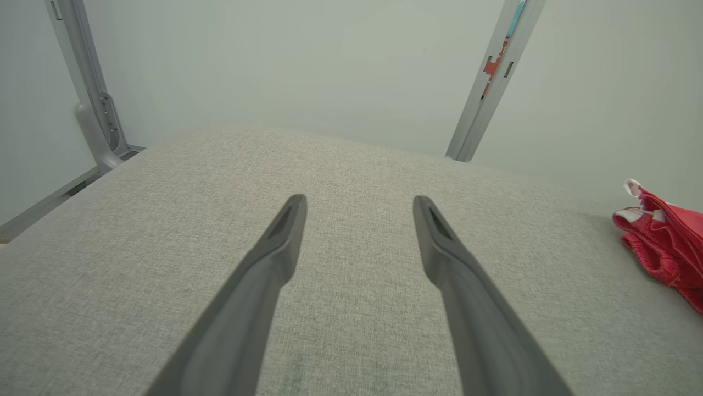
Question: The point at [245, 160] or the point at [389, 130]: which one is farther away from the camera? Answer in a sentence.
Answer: The point at [389, 130] is further away.

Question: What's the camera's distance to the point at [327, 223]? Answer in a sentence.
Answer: That's 9.8 inches.

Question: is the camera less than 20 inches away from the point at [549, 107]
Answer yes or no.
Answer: No

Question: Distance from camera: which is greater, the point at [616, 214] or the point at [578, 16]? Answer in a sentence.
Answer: The point at [578, 16] is deeper.

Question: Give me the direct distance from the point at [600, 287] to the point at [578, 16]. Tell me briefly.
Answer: Close to 23.5 inches.

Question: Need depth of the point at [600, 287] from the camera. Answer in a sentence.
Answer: The depth is 9.3 inches.

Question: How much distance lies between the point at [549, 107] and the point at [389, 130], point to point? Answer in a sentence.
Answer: My estimate is 15.4 inches.

